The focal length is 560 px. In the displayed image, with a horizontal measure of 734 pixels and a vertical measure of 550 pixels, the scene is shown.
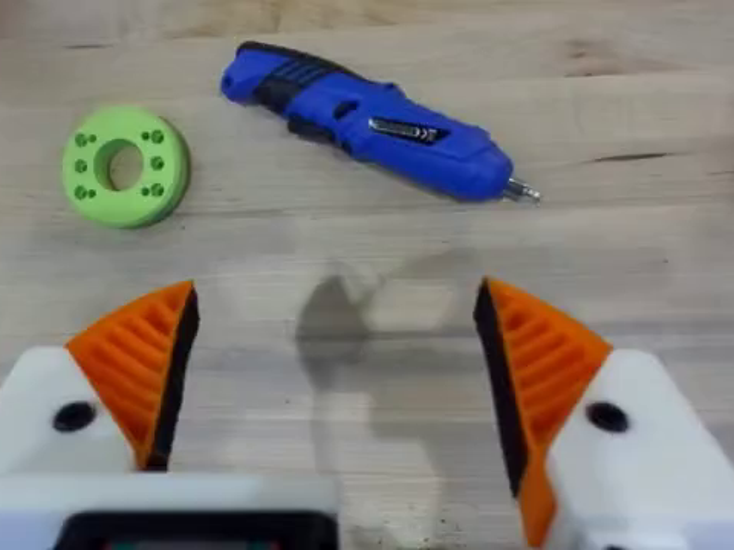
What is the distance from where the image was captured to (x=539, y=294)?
1.290 ft

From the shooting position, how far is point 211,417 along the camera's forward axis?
0.400 metres

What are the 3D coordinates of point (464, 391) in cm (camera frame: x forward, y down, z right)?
(39.4, 8.1, 6.6)

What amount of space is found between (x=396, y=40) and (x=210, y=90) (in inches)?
5.58

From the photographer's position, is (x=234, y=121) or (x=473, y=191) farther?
(x=234, y=121)

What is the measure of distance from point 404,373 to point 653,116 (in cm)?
24.5

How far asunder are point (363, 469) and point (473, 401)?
3.58 inches

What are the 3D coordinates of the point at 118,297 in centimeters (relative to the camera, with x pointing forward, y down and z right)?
(40.5, 1.7, -18.5)

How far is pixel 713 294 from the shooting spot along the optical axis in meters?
0.390

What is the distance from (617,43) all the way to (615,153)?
0.253 ft

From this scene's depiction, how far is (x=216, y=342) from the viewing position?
40.1 centimetres

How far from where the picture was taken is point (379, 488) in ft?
1.295

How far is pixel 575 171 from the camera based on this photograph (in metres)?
0.396

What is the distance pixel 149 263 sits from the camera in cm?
40.5

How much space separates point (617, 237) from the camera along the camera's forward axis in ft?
1.291

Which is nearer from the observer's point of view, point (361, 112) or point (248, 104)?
point (361, 112)

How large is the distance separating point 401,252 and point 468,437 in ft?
0.446

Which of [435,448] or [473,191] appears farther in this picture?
[435,448]

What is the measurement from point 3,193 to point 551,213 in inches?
16.03

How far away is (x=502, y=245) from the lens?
0.396 meters

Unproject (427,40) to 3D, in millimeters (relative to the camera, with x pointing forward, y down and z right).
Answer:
(403, -169, 43)
